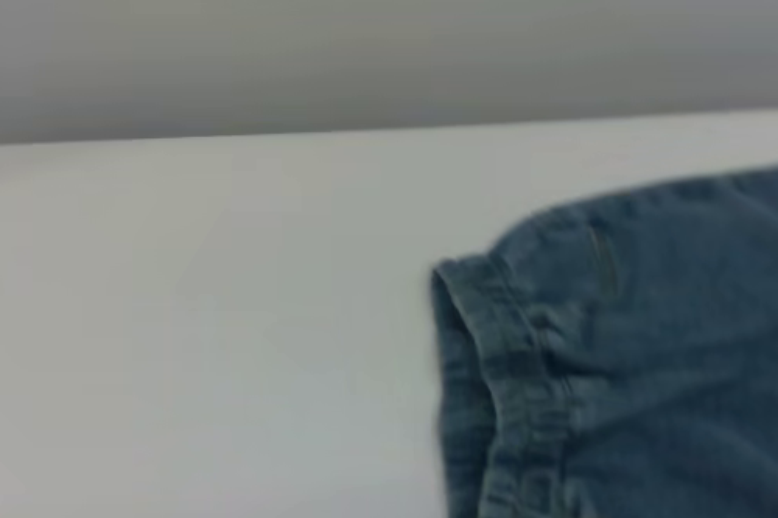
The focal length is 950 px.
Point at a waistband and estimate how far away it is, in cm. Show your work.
Position in the image: (500, 448)
Endpoints: (442, 441), (567, 434)
Apparent size = √((567 - 442)² + (441 - 434)²) = 125 px
Physical size ≈ 6.5 cm
Depth = focal length · physical size / apparent size = 950 · 6.5 / 125 = 49.4 cm
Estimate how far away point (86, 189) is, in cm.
62.1
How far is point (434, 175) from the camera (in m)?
0.637
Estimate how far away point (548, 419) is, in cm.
50.0
